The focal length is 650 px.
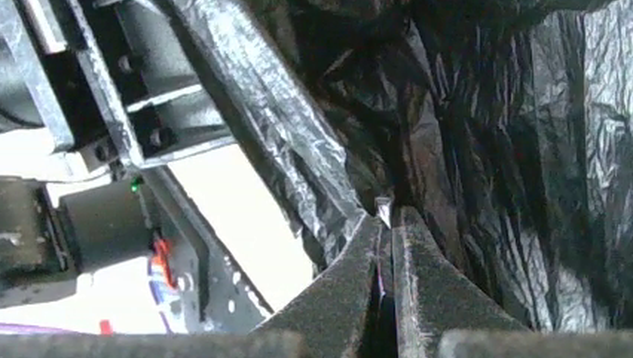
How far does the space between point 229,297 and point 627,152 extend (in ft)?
1.11

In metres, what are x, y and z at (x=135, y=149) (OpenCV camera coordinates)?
(-0.066, -0.011, 0.248)

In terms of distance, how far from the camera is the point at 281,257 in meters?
0.35

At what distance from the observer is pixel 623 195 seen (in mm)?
139

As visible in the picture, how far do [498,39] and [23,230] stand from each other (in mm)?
384

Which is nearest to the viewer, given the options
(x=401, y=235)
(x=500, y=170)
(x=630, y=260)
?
(x=401, y=235)

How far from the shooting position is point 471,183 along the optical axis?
0.562ft

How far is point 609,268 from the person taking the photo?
0.485ft

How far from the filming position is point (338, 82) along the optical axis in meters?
0.17

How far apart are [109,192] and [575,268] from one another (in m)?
0.41

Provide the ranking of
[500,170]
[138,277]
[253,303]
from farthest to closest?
[138,277], [253,303], [500,170]

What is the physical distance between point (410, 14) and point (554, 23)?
4.3 centimetres

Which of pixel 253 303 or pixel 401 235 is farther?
pixel 253 303

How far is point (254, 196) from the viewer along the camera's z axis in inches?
14.14

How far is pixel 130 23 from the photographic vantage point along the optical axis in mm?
247

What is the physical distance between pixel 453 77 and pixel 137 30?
0.431 feet

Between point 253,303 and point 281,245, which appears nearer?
point 281,245

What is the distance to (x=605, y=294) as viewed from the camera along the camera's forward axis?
0.15 metres

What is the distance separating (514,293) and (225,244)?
280 mm

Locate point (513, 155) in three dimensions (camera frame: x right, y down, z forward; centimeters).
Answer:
(5.1, -0.6, 16.1)

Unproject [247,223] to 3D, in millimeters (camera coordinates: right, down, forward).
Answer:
(-39, 25, 383)

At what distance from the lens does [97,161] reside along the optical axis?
24.9 cm

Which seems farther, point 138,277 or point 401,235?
point 138,277
